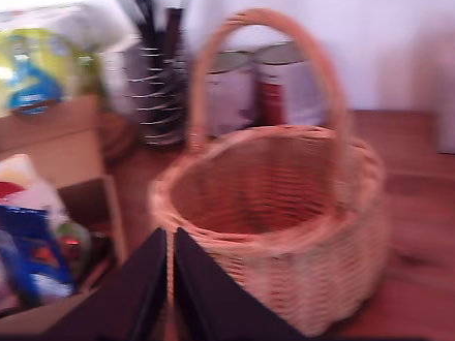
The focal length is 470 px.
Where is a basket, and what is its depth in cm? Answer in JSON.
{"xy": [280, 203], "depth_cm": 52.0}
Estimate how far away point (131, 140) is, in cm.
78.8
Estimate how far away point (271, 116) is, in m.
0.731
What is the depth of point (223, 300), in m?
0.090
